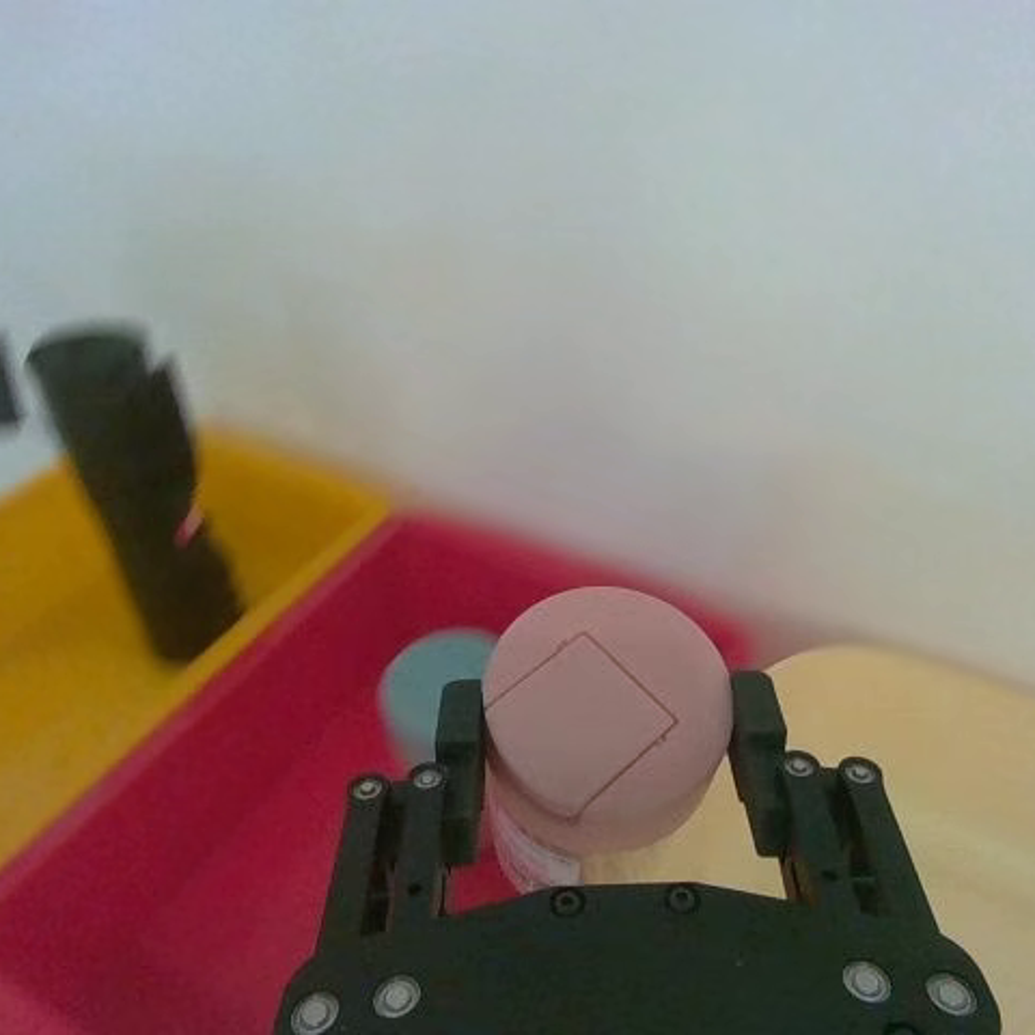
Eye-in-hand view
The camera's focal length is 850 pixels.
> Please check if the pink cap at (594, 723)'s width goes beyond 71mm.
nope
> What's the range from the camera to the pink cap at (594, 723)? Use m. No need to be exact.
0.16m
